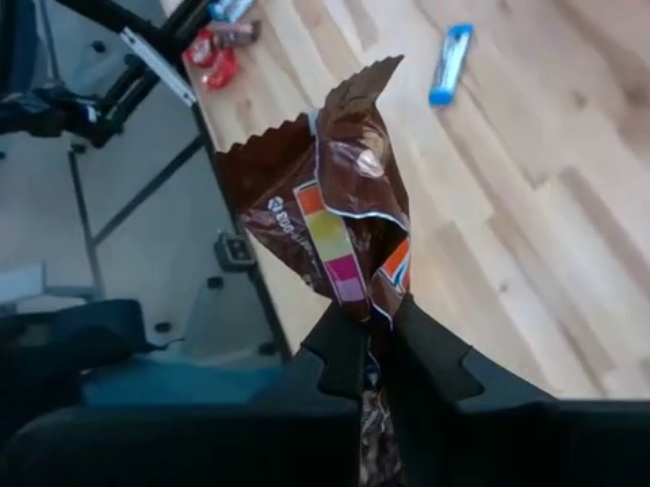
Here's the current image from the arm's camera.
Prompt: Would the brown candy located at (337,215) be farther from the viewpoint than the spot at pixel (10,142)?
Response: Nope

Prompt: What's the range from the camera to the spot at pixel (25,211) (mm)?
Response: 3067

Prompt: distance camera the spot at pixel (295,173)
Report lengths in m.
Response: 0.087

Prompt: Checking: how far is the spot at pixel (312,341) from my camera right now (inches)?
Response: 3.1

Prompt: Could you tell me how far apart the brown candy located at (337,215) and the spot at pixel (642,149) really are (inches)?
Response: 17.0

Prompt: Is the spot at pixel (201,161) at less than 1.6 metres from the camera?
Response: Nope

